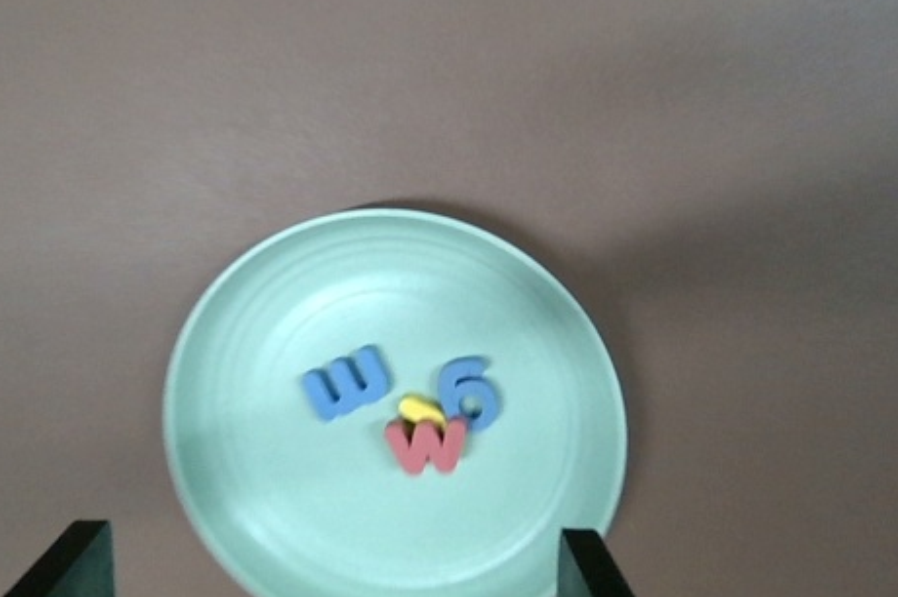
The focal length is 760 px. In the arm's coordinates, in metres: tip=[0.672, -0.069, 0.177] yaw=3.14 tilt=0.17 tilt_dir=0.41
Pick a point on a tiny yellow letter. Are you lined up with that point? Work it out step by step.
Tiny yellow letter: at (420, 408)
Spot straight below the gripper: (423, 357)
Offset right in the image ≈ -0.001 m
Offset up in the image ≈ -0.022 m
Image right, in the arm's axes = (cos(yaw), sin(yaw)) = (cos(3.14), sin(3.14)) = (-1.000, 0.002)
Image up, in the arm's axes = (-sin(yaw), cos(yaw)) = (-0.002, -1.000)
Move = offset right × image right + offset up × image up = -0.001 × (-1.000, 0.002) + (-0.022) × (-0.002, -1.000) = (0.001, 0.022) m
Target = tip + move = (0.672, -0.069) + (0.001, 0.022) = (0.673, -0.047) m
Distance to move = √(0.001² + 0.022²) = 0.022 m
Lined up (within 0.02 m)? 0.022 ≥ 0.02, so no
